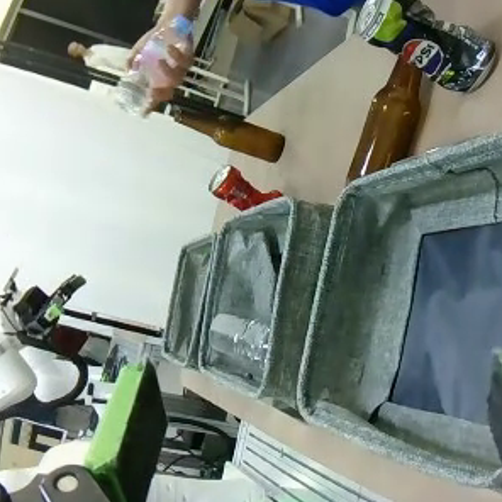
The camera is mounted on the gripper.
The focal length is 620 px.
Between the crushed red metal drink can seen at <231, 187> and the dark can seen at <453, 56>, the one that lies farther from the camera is the crushed red metal drink can.
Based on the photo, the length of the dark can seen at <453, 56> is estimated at 133mm.
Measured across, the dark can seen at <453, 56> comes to 49mm.
